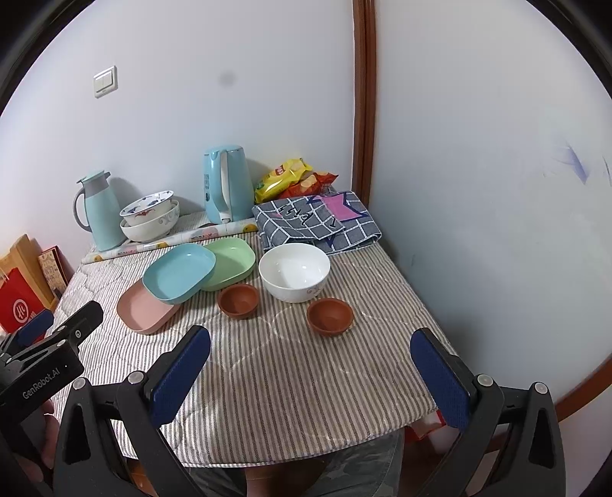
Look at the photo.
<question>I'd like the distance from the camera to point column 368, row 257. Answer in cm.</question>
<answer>The camera is 51 centimetres from point column 368, row 257.</answer>
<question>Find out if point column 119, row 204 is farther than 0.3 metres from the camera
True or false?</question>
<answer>True</answer>
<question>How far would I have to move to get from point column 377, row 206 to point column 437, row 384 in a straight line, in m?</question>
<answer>0.72 metres</answer>
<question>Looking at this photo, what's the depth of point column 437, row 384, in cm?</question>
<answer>Somewhere near 8 centimetres.</answer>
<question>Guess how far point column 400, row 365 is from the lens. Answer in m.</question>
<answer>0.31 metres, roughly.</answer>
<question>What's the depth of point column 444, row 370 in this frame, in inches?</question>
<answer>Close to 3 inches.</answer>
